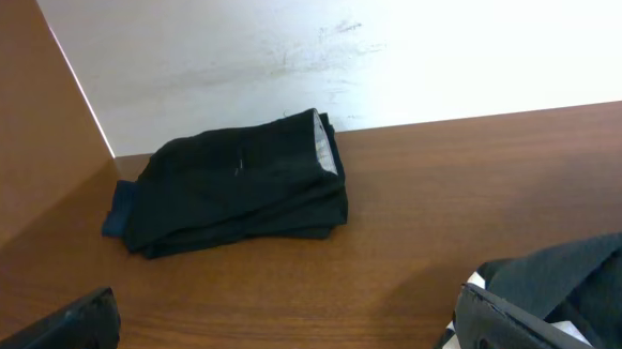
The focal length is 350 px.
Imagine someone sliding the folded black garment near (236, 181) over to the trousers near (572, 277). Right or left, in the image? Right
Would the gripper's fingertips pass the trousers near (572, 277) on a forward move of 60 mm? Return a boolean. False
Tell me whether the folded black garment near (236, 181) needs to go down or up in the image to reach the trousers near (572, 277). Down
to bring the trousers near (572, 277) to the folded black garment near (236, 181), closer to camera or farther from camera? Farther
